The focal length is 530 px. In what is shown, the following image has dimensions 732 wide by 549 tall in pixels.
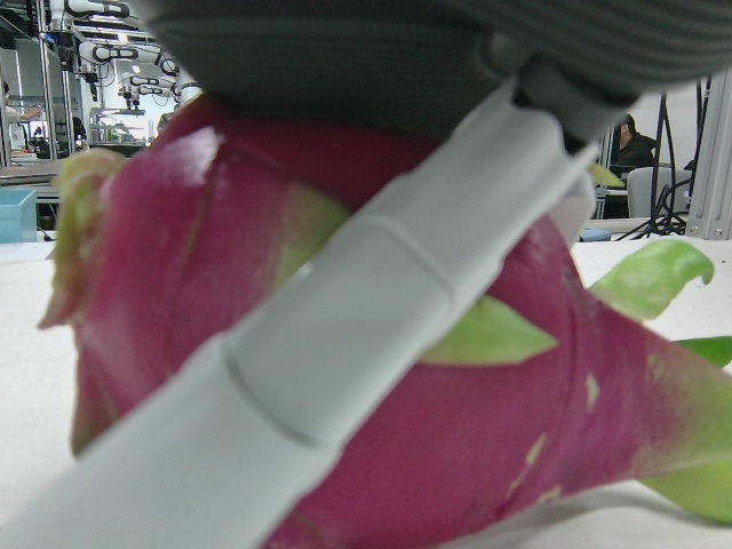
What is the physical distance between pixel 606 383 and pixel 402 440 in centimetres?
4.4

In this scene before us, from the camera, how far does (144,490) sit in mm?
62

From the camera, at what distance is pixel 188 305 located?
8.5cm

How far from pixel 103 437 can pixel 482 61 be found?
0.091 m

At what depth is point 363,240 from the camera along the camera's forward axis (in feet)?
0.224

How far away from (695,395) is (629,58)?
87 millimetres

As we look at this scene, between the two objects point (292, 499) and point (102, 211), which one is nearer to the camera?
point (292, 499)

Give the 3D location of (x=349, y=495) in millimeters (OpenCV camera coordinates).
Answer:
(-3, 38, 91)

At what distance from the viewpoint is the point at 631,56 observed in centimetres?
6.2

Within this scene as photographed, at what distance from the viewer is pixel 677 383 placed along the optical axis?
115 millimetres

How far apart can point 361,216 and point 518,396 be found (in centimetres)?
4.8

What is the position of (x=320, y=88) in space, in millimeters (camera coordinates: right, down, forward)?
(-8, -30, 86)

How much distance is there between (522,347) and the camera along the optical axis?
0.092 m

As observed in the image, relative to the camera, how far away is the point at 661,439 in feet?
0.378

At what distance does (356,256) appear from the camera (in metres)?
0.068

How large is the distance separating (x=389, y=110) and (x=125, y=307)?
0.056 m

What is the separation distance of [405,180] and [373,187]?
0.67 inches

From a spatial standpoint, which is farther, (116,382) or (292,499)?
(116,382)

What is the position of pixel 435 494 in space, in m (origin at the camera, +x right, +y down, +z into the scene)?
(0.012, 0.040, 0.095)

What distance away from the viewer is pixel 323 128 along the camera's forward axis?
0.301 feet

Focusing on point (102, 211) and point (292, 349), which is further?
point (102, 211)
